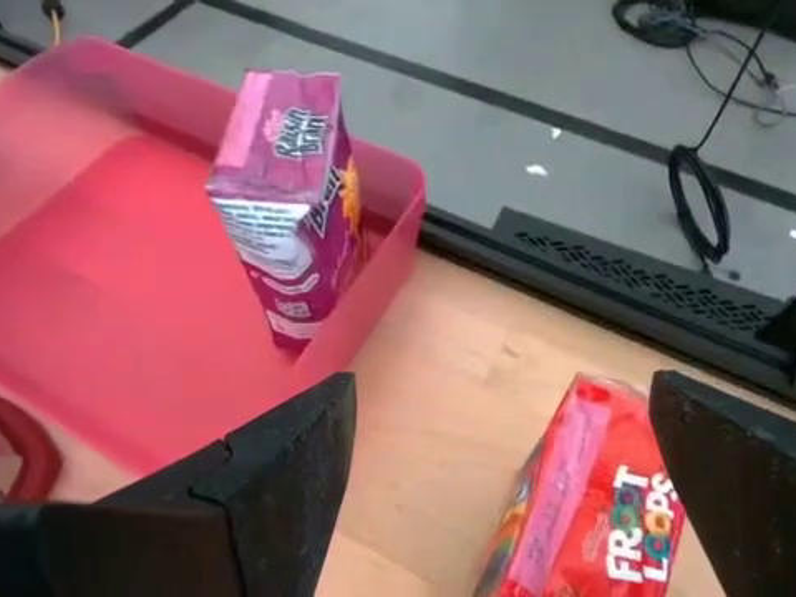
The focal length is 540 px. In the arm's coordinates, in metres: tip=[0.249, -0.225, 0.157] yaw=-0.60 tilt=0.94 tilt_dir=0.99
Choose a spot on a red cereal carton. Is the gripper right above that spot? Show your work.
Red cereal carton: pixel (586, 539)
Going straight down, the gripper lands at: (480, 538)
Gap right in the picture ~ 0.024 m
Gap up in the picture ~ -0.020 m
Picture right, in the arm's axes = (cos(yaw), sin(yaw)) = (cos(-0.60), sin(-0.60)) = (0.825, -0.565)
Picture up, in the arm's axes = (-sin(yaw), cos(yaw)) = (0.565, 0.825)
Move = gap right * picture right + gap up * picture up = 0.024 * (0.825, -0.565) + (-0.020) * (0.565, 0.825) = (0.008, -0.030) m
Target = tip + move = (0.249, -0.225) + (0.008, -0.030) = (0.257, -0.255) m
Distance to move = sqrt(0.008**2 + (-0.030)**2) = 0.031 m
Lined up (within 0.02 m)? 0.031 >= 0.02, so no
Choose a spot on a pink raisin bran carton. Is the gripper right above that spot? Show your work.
Pink raisin bran carton: pixel (284, 183)
Going straight down, the gripper lands at: (480, 538)
Gap right in the picture ~ -0.072 m
Gap up in the picture ~ 0.098 m
Picture right, in the arm's axes = (cos(yaw), sin(yaw)) = (cos(-0.60), sin(-0.60)) = (0.825, -0.565)
Picture up, in the arm's axes = (-sin(yaw), cos(yaw)) = (0.565, 0.825)
Move = gap right * picture right + gap up * picture up = -0.072 * (0.825, -0.565) + 0.098 * (0.565, 0.825) = (-0.004, 0.122) m
Target = tip + move = (0.249, -0.225) + (-0.004, 0.122) = (0.245, -0.103) m
Distance to move = sqrt((-0.004)**2 + 0.122**2) = 0.122 m
Lined up (within 0.02 m)? 0.122 >= 0.02, so no
